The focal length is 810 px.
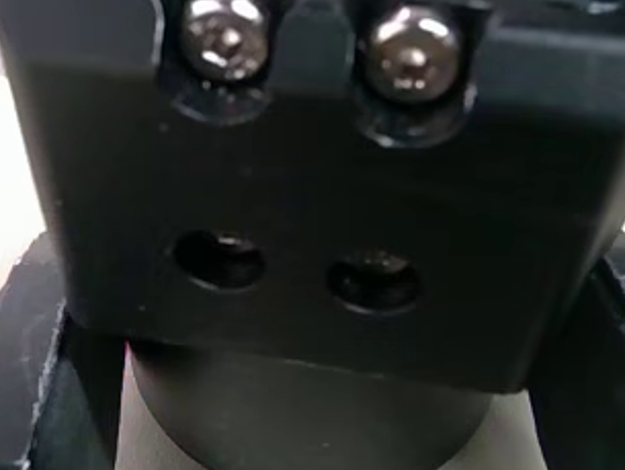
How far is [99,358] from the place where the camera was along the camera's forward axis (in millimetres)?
74

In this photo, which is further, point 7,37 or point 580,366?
point 580,366

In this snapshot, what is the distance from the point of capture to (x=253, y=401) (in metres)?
0.078

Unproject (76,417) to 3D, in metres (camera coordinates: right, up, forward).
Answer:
(-0.020, -0.015, 0.067)

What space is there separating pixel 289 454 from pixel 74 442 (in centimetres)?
2.3

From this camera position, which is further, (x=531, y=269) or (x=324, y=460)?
(x=324, y=460)

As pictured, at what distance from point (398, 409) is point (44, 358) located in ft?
0.109

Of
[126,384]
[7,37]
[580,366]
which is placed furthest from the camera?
[126,384]

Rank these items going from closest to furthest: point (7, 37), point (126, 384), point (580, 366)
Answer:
1. point (7, 37)
2. point (580, 366)
3. point (126, 384)

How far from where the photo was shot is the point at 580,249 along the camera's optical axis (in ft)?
0.187

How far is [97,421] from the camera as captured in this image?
0.240 ft

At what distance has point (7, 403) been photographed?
0.060 meters

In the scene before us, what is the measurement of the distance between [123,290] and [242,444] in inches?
1.05

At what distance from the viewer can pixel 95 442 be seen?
0.238 feet

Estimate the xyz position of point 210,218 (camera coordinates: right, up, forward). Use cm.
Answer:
(-0.7, 0.1, 5.7)

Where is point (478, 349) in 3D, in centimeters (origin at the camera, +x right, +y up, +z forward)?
(1.2, -0.8, 6.2)

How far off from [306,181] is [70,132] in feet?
0.054

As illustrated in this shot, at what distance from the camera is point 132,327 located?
6.6 centimetres

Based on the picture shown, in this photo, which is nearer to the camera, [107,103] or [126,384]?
[107,103]

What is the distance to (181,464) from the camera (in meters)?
0.095

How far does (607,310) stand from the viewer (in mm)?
71
